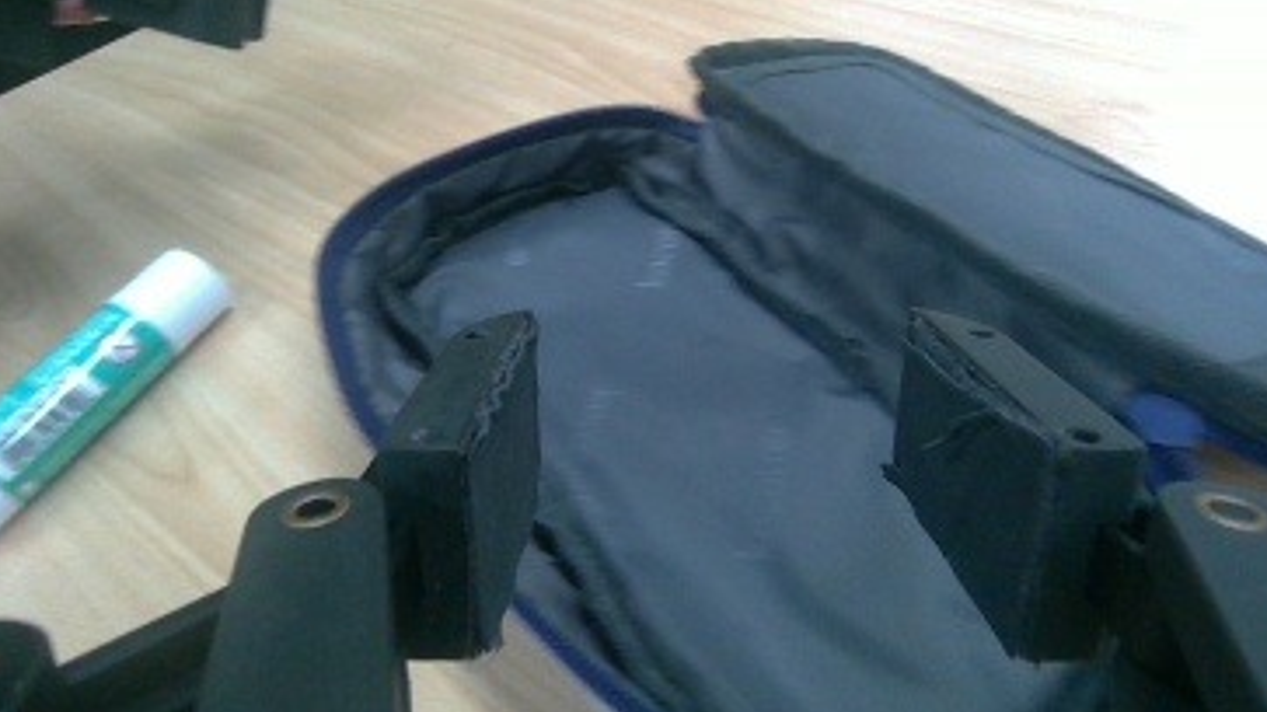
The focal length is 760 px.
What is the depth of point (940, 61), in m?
0.32
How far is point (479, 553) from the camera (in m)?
0.07
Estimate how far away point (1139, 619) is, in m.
0.06
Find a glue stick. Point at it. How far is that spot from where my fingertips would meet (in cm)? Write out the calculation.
Where the fingertips would meet: pixel (714, 368), depth ≈ 11.2 cm
Glue stick: pixel (15, 445), depth ≈ 20.4 cm
Forward = object depth - fingertip depth = 20.4 - 11.2 = 9.2 cm
Right of the fingertips ≈ -18.2 cm
Down from the fingertips ≈ 2.6 cm
Total distance = sqrt(forward^2 + right^2 + down^2) = sqrt(9.2^2 + (-18.2)^2 + 2.6^2) = 20.6 cm
